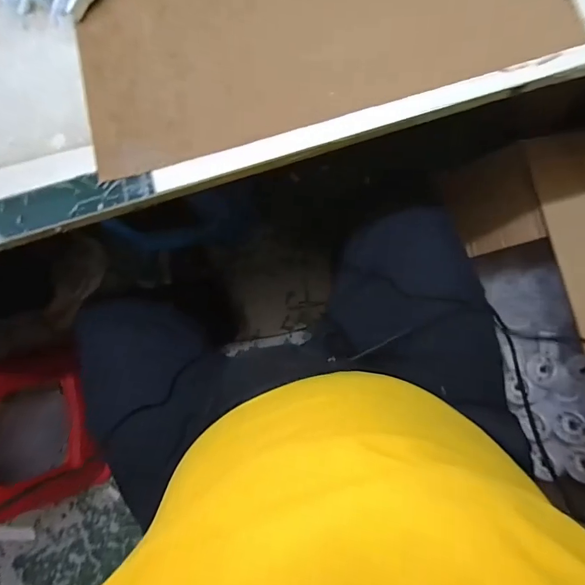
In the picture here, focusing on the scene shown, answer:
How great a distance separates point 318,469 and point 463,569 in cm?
9.8

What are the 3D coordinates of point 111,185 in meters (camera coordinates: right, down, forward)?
(-0.170, -0.104, 0.366)

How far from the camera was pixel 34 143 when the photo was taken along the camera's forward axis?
389 mm

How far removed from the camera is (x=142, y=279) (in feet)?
3.202

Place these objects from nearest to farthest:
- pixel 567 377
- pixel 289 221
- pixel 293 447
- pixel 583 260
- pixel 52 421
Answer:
pixel 293 447
pixel 583 260
pixel 567 377
pixel 289 221
pixel 52 421

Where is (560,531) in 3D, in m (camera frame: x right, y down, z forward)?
(0.137, 0.119, 0.221)

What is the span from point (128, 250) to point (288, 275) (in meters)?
0.395

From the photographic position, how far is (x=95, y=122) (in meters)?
0.367

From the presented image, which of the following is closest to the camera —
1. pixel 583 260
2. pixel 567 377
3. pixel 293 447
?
pixel 293 447

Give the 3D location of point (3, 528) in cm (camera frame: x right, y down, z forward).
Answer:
(-78.3, 62.5, 115.6)

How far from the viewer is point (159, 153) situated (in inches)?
14.26

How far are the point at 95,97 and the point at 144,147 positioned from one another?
73 millimetres

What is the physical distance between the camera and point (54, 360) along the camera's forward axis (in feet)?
3.767

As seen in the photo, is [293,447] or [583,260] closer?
[293,447]

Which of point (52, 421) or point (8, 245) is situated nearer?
point (8, 245)

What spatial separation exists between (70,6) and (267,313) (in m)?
0.788

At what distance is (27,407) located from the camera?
111.6cm

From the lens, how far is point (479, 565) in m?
0.199

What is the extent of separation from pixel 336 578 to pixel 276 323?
85.6 cm

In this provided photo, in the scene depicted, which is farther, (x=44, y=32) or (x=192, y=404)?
(x=192, y=404)

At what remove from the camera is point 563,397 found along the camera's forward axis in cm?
81.0

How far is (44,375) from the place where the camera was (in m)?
1.136

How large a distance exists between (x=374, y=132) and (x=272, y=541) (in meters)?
0.310
